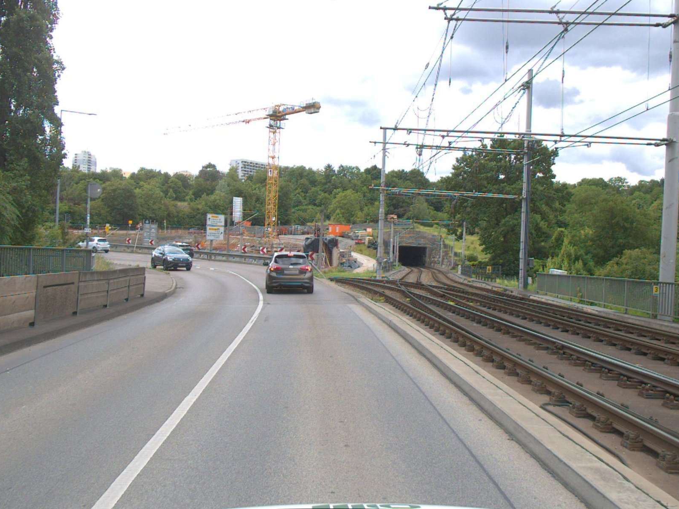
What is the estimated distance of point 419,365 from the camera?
949cm

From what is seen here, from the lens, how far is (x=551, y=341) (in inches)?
496

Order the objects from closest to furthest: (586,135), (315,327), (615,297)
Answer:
(315,327), (586,135), (615,297)

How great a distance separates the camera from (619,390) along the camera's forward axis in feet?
28.4

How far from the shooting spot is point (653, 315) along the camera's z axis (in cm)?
1916

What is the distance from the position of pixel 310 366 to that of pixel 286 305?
1118 cm

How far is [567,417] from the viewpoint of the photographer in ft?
23.0

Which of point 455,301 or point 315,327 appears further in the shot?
point 455,301

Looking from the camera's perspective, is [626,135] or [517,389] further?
[626,135]

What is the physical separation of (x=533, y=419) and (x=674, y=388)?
3151 millimetres

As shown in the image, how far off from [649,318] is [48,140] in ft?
68.8

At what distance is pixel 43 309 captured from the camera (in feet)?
38.4

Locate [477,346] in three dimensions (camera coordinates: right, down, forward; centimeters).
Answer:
(233, 148, 1163)

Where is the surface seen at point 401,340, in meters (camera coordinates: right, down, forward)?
(1.12, 1.47, 12.34)

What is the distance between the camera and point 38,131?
2482 cm

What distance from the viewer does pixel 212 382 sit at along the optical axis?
806 cm

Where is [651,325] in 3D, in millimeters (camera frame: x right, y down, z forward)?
(8019, 1750, 17715)

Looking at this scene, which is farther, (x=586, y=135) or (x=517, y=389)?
(x=586, y=135)

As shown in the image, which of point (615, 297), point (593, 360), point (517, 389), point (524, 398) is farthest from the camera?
point (615, 297)

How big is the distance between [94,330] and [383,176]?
45.7 m

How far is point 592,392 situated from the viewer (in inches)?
287

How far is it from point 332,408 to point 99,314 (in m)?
8.74

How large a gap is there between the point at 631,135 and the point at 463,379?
1417 centimetres
